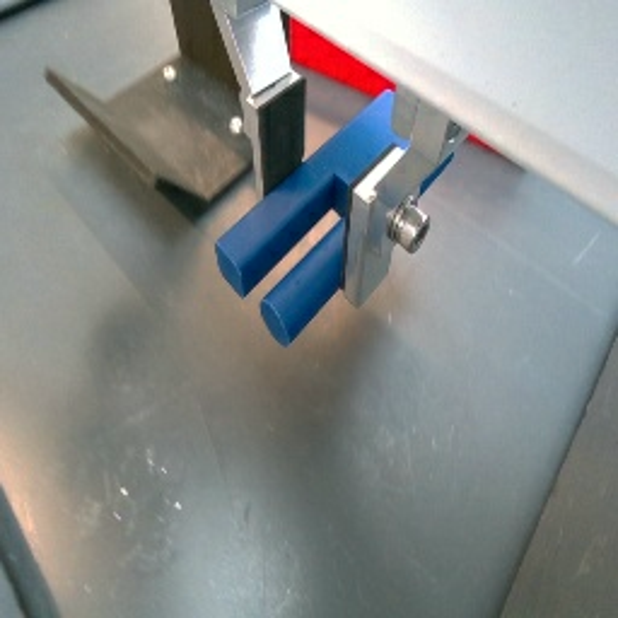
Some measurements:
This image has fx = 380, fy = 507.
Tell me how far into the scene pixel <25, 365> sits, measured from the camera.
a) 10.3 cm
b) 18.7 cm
b
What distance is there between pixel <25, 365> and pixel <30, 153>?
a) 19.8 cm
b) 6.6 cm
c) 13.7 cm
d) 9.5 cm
c
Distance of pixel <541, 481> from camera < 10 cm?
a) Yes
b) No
b
